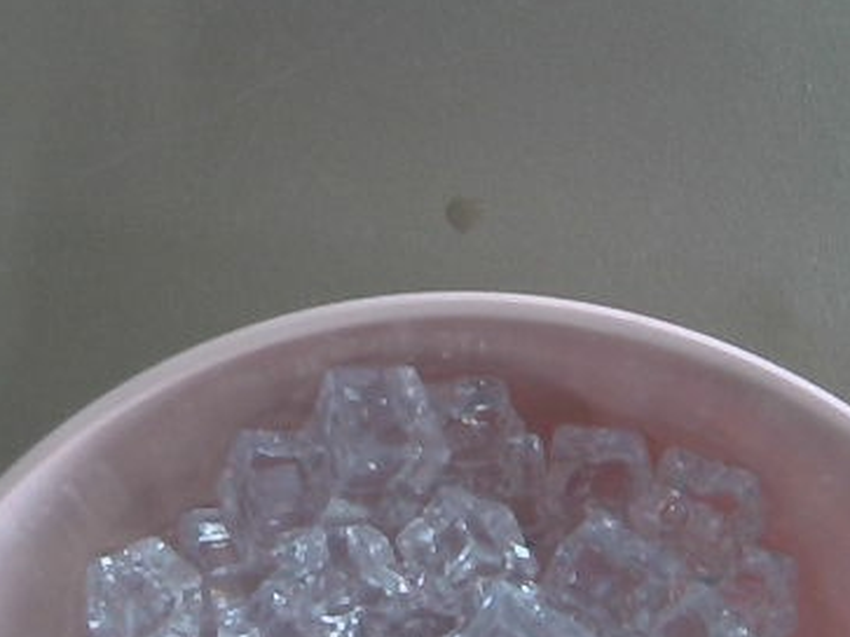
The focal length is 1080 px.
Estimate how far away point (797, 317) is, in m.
0.253
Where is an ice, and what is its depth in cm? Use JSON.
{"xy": [141, 586], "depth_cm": 22.1}
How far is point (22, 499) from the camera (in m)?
0.174
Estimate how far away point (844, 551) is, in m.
0.190
